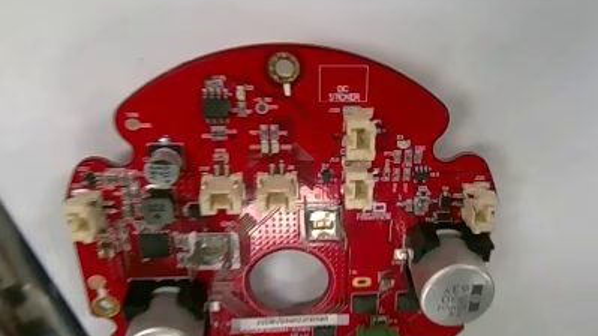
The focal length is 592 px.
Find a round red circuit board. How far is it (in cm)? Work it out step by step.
Location: (285, 224)
Opposite edges: (68, 190), (492, 253)
Size in pixels = √((492 - 68)² + (253 - 190)²) = 429 px
True size ≈ 9.0 cm
Depth = focal length · true size / size in pixels = 592 · 9.0 / 429 = 12.4 cm
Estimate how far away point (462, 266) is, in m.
0.121
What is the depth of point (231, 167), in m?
0.121
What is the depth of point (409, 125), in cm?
12.1
